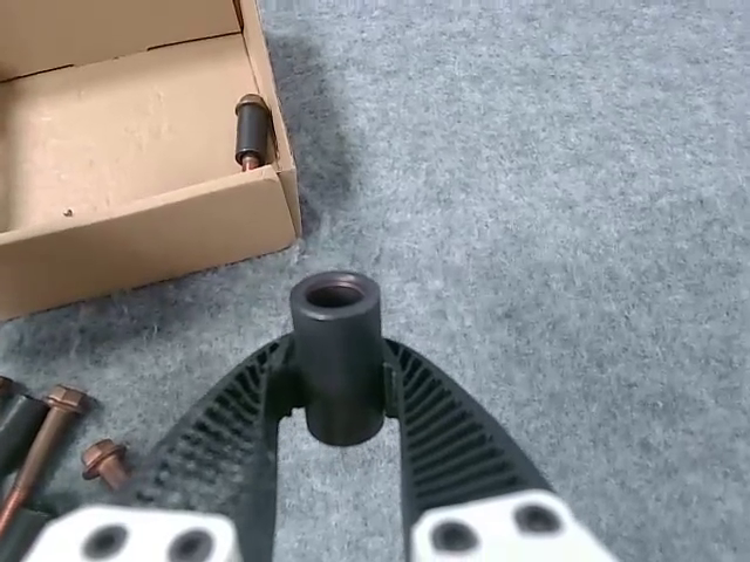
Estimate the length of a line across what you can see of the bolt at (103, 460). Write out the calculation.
Actual size ≈ 1.8 cm
Endpoints: (102, 439), (106, 482)
Size in the image = √((106 - 102)² + (482 - 439)²) = 43 px
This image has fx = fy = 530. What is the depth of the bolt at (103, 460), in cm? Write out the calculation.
Depth = focal length · actual size / size in the image = 530 · 1.8 / 43 = 22.2 cm
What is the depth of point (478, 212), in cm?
28.4
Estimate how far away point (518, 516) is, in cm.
8.0
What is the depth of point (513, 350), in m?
0.255
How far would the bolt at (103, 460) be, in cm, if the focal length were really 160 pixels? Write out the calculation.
Depth = focal length · actual size / size in the image = 160 · 1.8 / 43 = 6.7 cm
